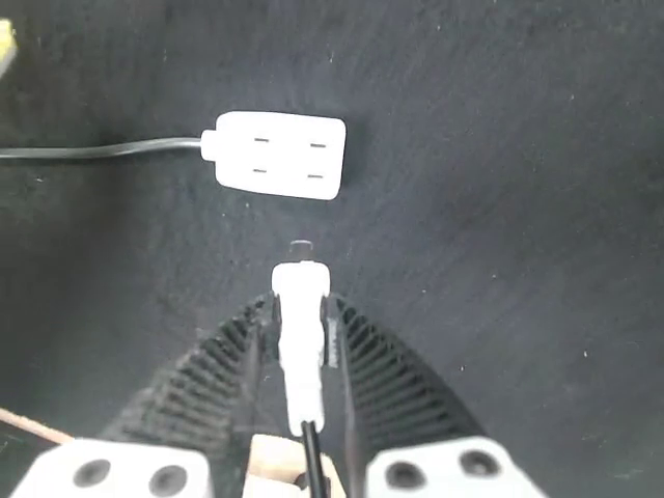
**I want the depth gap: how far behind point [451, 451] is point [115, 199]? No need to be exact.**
5 inches.

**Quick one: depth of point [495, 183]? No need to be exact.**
8 inches.

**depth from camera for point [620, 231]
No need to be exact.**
8 inches.

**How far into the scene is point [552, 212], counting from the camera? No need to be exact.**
8 inches.

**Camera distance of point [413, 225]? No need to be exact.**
8 inches.

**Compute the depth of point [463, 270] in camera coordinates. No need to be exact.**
8 inches.

